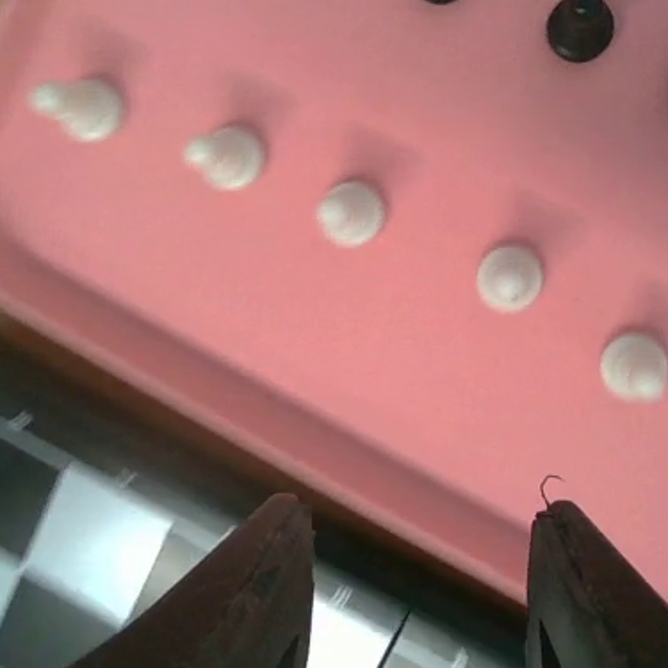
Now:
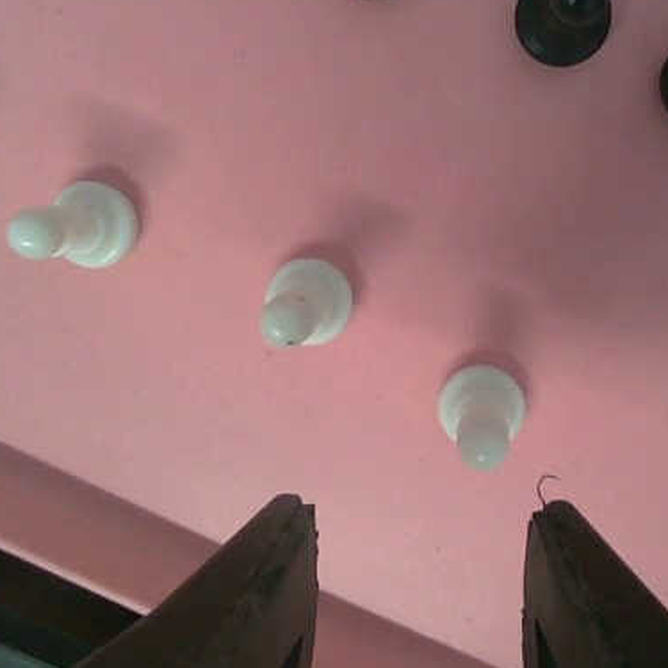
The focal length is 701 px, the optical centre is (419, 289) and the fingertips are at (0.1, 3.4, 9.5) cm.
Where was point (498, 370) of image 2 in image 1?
[648, 338]
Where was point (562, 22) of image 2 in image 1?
out of view
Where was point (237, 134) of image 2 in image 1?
[463, 155]
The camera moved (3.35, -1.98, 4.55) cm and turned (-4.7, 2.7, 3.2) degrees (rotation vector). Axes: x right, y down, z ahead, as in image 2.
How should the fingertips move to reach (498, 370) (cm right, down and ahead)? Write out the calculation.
Same point in image 1: (648, 338)
Lens distortion: small
Without the rotation = (648, 338) rotated by (4.7, -2.7, -3.2) degrees = (612, 268)
Shift in x = 612 - 498 = 114 px
Pixels from centre = 612 - 419 = 193 px
Depth = (focal length * move right - pixels from centre * move ahead) / shift = (701 * 3.35 - 193 * 4.55) / 114 = (2348.35 - 878.15) / 114 = 1470.2 / 114 = 12.9 cm
Right of the camera = (x - centre x) * depth / focal length = (498 - 419) * 12.9 / 701 = 1.5 cm
Down from the camera = (y - centre y) * depth / focal length = (370 - 289) * 12.9 / 701 = 1.5 cm
From the fingertips = (right, down, depth) - fingertips = (1.5, 1.5, 12.9) - (0.1, 3.4, 9.5) = (1.4, -1.9, 3.4) cm
Would closing now pinch that exact spot? no
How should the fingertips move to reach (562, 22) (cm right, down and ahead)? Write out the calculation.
Same point in image 1: out of view, so can't triangulate
Depth by eye: about 10.0 cm
Right of the camera = (x - centre x) * depth / focal length = (562 - 419) * 10.0 / 701 = 2.0 cm
Down from the camera = (y - centre y) * depth / focal length = (22 - 289) * 10.0 / 701 = -3.8 cm
From the fingertips = (right, down, depth) - fingertips = (2.0, -3.8, 10.0) - (0.1, 3.4, 9.5) = (1.9, -7.2, 0.5) cm
Would closing now pinch that exact spot? no
